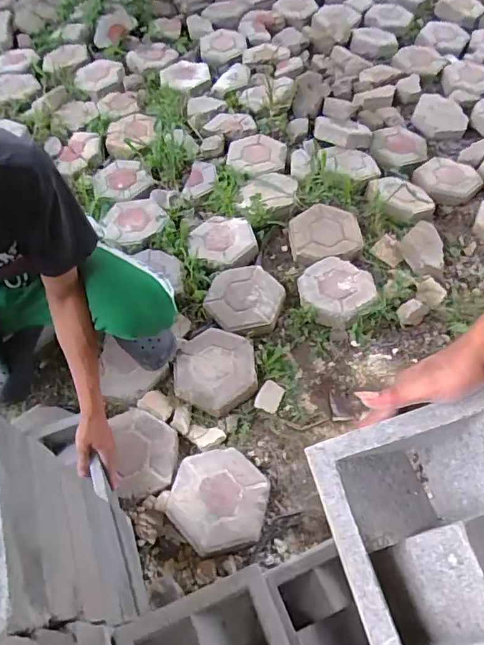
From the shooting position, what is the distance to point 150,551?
1002mm

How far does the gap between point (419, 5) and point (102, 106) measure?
1.75 m

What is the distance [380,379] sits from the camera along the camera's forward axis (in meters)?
1.17

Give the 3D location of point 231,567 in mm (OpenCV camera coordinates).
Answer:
(-22, 495, 995)

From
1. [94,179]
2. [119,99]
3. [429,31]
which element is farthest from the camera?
[429,31]

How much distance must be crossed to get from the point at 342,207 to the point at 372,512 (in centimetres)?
115.3

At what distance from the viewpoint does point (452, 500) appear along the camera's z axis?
0.46 m

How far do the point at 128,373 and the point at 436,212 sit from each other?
1.09 metres

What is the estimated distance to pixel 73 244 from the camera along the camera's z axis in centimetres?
79.4

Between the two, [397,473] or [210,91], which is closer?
[397,473]

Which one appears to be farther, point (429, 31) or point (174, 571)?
point (429, 31)

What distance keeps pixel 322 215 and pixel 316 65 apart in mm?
1009

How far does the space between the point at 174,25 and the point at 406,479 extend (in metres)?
2.24

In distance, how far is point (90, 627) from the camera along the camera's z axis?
57.3 cm

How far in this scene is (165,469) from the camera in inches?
41.74

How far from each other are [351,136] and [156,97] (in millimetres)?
751

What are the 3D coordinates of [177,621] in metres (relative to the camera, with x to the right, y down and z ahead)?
(-0.082, 0.380, 0.628)

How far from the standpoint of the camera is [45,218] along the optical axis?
2.408 feet

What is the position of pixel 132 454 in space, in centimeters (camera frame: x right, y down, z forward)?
(-24.2, 28.8, 107.1)

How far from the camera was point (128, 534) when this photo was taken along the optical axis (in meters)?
1.01

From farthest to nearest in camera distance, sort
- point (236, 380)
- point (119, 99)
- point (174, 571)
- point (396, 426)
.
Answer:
point (119, 99) > point (236, 380) > point (174, 571) > point (396, 426)

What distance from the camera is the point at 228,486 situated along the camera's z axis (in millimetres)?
1021

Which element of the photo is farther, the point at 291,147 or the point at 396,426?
the point at 291,147
